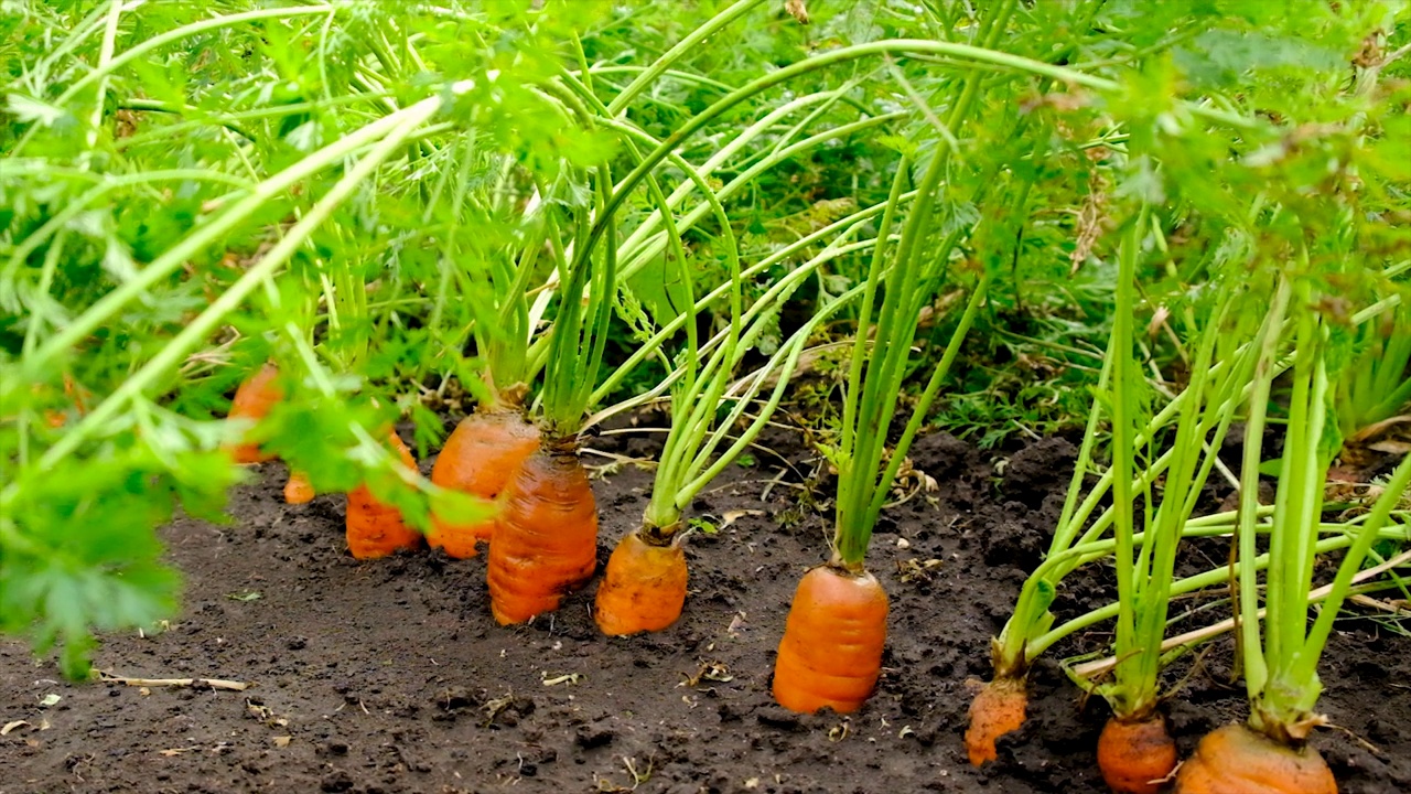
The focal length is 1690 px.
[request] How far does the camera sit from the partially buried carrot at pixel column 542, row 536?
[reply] About 0.597 metres
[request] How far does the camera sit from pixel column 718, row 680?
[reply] About 0.571 metres
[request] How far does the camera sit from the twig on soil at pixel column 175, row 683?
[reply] About 0.573 metres
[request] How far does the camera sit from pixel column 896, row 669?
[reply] About 0.569 metres
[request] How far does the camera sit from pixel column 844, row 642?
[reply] About 0.544 metres
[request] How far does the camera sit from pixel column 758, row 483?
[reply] About 0.706 metres
